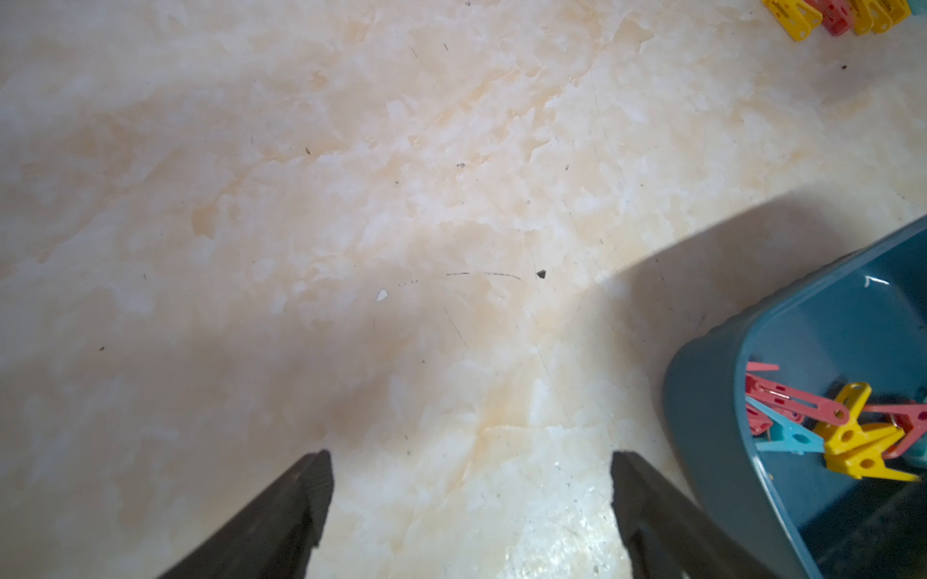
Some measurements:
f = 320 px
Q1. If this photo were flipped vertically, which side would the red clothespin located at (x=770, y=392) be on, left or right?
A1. right

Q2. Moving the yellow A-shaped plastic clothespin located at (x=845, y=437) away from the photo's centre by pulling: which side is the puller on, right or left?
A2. right

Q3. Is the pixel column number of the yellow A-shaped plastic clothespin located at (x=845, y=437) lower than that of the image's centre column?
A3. no

